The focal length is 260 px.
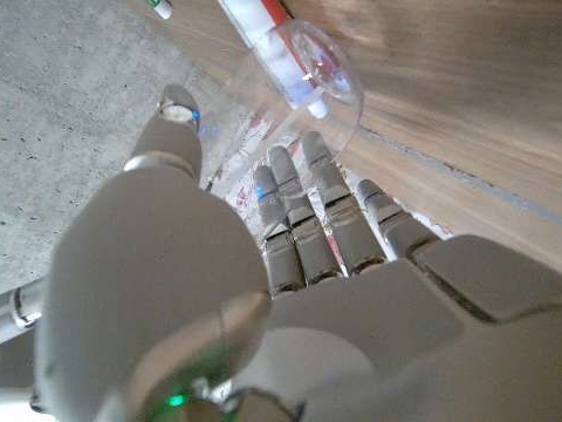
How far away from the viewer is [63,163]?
0.664 m

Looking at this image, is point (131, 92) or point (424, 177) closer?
point (424, 177)

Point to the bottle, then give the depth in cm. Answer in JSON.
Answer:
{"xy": [309, 70], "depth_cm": 12.1}

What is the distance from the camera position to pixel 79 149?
0.668 m

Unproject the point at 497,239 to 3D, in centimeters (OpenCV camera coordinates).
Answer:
(24.7, 3.0, 29.8)

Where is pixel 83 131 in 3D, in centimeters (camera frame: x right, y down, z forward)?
(-49.5, -18.2, 65.8)

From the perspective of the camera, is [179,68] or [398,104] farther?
[179,68]

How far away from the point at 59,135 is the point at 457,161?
31.79 inches

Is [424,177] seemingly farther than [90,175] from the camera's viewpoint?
No

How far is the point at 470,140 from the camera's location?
0.161 m

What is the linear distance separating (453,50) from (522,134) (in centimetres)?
5.4

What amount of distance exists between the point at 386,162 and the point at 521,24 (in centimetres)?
24.2

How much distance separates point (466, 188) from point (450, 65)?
5.71 inches

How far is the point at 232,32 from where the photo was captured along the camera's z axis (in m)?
0.279

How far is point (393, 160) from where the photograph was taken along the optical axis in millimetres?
295

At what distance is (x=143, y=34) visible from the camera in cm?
63.8

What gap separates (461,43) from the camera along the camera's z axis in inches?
4.18

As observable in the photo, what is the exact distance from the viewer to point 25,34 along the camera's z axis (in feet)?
1.735
